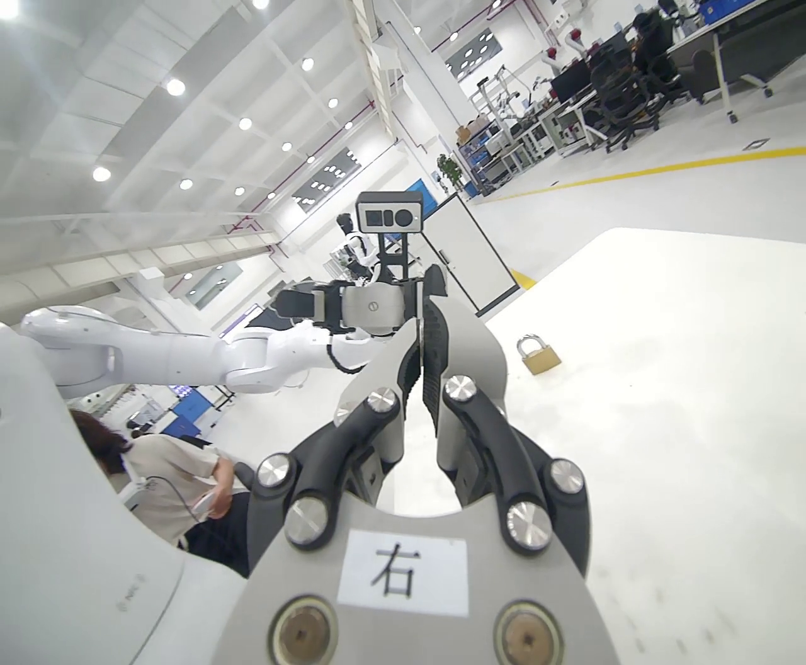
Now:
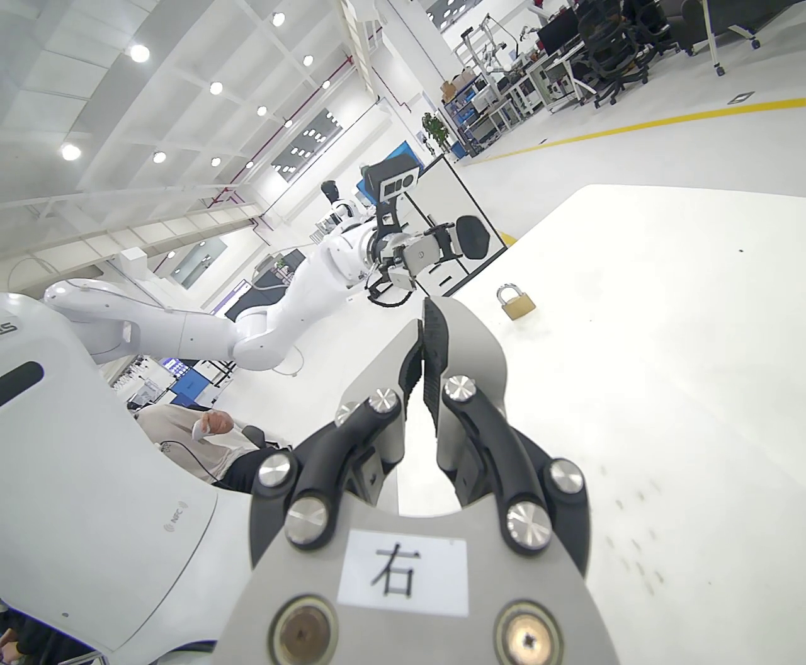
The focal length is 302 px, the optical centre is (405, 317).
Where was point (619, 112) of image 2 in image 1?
[631, 157]
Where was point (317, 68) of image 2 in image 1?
[341, 110]
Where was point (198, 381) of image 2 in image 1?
[200, 403]
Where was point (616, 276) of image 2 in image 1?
[656, 334]
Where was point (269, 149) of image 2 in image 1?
[291, 182]
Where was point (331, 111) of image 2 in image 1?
[352, 149]
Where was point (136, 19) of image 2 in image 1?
[174, 55]
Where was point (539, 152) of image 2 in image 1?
[551, 194]
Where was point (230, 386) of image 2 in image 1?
[231, 411]
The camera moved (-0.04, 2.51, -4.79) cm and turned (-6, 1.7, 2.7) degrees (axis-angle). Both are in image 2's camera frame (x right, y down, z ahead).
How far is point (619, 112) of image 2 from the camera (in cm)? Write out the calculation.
Match in image 1: (631, 157)
Lens distortion: too large to triangulate
Depth ≈ 282.2 cm
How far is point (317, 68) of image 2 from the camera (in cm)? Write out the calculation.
Match in image 1: (341, 110)
Lens distortion: too large to triangulate
Depth ≈ 526.6 cm
